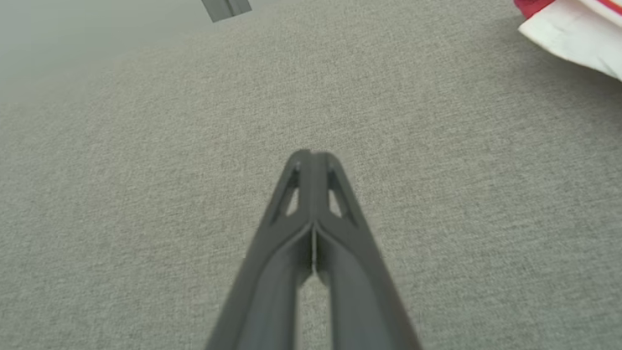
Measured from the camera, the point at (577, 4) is 18.5 cm away.
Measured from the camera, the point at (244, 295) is 6.8 cm away.
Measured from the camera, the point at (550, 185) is 17.6 cm away.
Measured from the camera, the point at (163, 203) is 23.4 cm away.
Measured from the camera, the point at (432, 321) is 15.8 cm away.
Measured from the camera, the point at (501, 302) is 15.5 cm away.
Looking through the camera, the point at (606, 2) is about 17.1 cm away.
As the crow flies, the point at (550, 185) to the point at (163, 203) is 19.1 cm.
